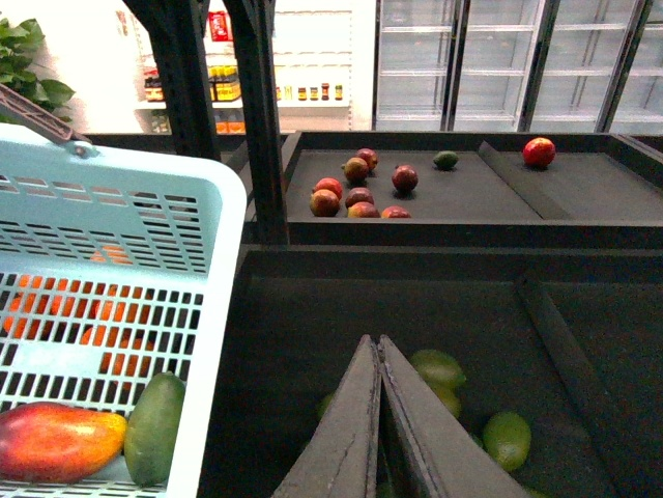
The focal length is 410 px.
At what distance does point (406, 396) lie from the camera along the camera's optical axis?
7.7 centimetres

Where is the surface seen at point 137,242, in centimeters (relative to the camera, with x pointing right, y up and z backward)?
(-19.1, 1.2, -40.3)

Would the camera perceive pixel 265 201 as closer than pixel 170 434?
No

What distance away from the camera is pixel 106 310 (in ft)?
1.48

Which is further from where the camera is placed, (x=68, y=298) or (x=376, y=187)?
(x=376, y=187)

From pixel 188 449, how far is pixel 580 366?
630 millimetres

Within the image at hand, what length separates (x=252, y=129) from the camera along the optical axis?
0.79 m

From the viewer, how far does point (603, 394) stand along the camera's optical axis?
0.60m

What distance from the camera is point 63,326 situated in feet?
1.46

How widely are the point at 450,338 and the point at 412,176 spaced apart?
466 mm

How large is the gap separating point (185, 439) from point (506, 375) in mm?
564

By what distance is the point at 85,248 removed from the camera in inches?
16.54

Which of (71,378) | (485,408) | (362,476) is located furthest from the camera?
(485,408)

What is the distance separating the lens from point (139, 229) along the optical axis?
374mm

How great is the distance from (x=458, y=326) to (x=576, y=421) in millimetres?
233

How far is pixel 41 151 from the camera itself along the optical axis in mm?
282

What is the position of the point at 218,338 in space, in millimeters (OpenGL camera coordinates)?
(-73, -54, -264)

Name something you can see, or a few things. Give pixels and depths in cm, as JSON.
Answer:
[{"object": "basket", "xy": [207, 311], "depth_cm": 26.8}, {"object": "mango", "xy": [57, 440], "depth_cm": 34.9}]
